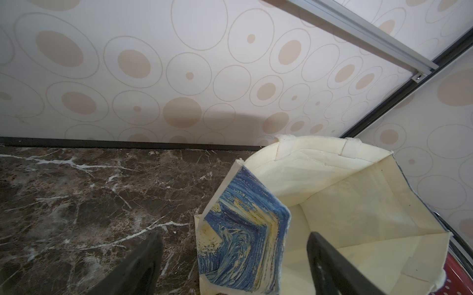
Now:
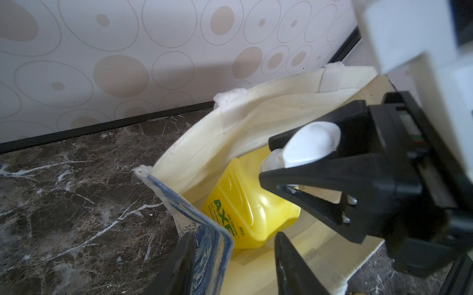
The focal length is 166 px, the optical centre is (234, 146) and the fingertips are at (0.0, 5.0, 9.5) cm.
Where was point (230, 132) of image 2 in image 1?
[277, 162]
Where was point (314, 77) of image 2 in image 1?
[339, 143]
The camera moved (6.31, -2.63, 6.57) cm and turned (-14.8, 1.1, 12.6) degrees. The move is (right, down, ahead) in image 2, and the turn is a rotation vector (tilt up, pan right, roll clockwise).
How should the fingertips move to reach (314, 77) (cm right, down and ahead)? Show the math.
Match in image 1: (339, 143)
Lens distortion: small
Corrected for the turn = (339, 143) rotated by (14.8, -1.1, -12.6) degrees = (332, 75)
Parallax in x = 332 − 314 = 18 px
Pixels from centre = 332 − 234 = 98 px
Depth = (focal length × move right − pixels from centre × move ahead) ÷ parallax = (166 × 6.31 − 98 × 6.57) ÷ 18 = (1047.46 − 643.86) ÷ 18 = 403.6 ÷ 18 = 22.4 cm
Right of the camera ≈ 10.9 cm
Down from the camera ≈ -8.8 cm
From the fingertips = (right, down, depth) − fingertips = (10.9, -8.8, 22.4) − (0.0, 5.0, 9.5) = (10.9, -13.8, 12.9) cm
If I closed now, would that point be between the fingertips? no
